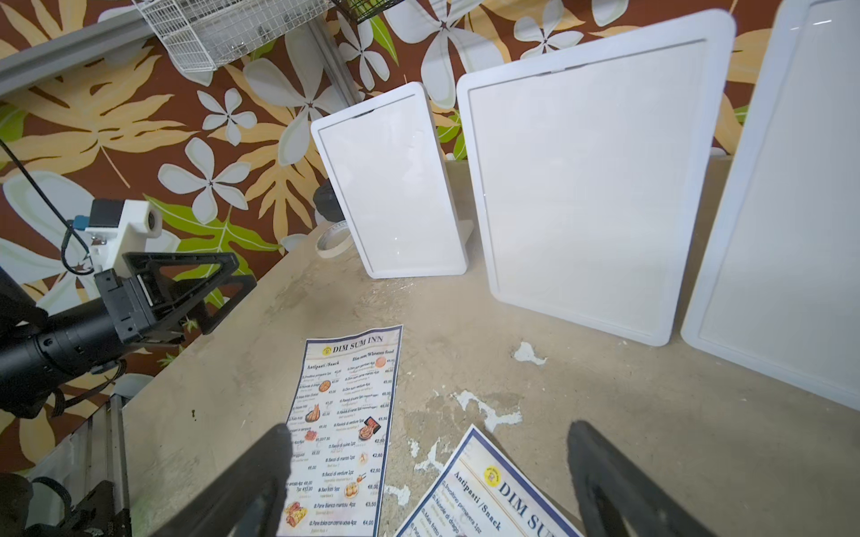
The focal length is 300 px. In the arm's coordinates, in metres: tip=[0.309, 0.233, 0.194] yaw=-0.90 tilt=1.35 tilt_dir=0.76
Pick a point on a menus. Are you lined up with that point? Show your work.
Menus: pixel (338, 422)
Going straight down, the gripper lands: below the picture
Error right in the picture ≈ -0.177 m
Error up in the picture ≈ 0.111 m
Picture right, in the arm's axes = (cos(yaw), sin(yaw)) = (cos(-0.90), sin(-0.90)) = (0.622, -0.783)
Picture up, in the arm's axes = (-sin(yaw), cos(yaw)) = (0.783, 0.622)
Move = error right · picture right + error up · picture up = -0.177 · (0.622, -0.783) + 0.111 · (0.783, 0.622) = (-0.023, 0.208) m
New position = tip + move = (0.309, 0.233) + (-0.023, 0.208) = (0.286, 0.441) m
Length of the move = √((-0.023)² + 0.208²) = 0.209 m
Lined up (within 0.02 m)? 0.209 ≥ 0.02, so no
